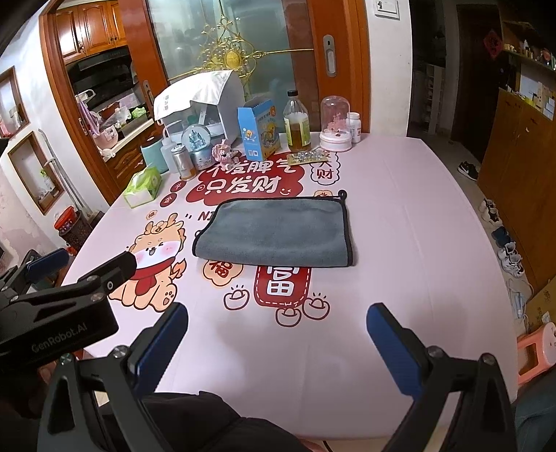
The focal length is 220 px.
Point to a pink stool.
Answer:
(538, 350)

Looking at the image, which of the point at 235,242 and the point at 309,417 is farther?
the point at 235,242

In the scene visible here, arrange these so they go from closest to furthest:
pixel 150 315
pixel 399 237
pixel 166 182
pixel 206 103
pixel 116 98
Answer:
pixel 150 315 → pixel 399 237 → pixel 206 103 → pixel 166 182 → pixel 116 98

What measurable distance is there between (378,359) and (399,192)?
393 mm

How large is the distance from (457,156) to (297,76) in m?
2.43

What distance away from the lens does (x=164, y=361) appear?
7.8 centimetres

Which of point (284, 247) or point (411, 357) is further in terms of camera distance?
point (284, 247)

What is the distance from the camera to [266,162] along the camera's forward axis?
66.6 centimetres

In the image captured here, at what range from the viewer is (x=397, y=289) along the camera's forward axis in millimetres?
321

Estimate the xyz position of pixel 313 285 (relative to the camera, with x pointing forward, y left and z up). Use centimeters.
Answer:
(35.5, -5.9, -9.7)

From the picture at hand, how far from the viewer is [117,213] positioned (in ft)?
2.06

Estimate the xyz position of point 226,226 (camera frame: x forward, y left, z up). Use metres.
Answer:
(0.464, 0.109, 0.000)

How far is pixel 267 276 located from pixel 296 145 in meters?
0.45

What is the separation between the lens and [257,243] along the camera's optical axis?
0.42m

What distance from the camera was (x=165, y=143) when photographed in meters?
0.67

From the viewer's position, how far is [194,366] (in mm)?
276

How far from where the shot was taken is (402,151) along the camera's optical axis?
2.096ft

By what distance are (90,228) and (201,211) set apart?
157.0 cm
